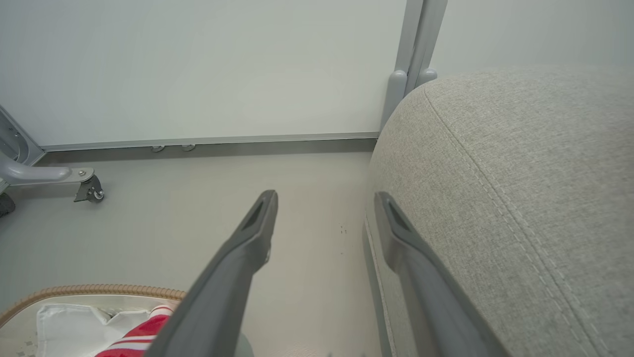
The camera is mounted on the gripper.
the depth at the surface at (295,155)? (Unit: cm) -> 69.3 centimeters.
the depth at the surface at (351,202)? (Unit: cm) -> 57.3 centimeters.
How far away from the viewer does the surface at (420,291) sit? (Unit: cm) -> 6.6 centimeters.
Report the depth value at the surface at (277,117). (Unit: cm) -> 60.2 centimeters.
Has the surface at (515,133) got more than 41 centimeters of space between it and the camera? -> No.
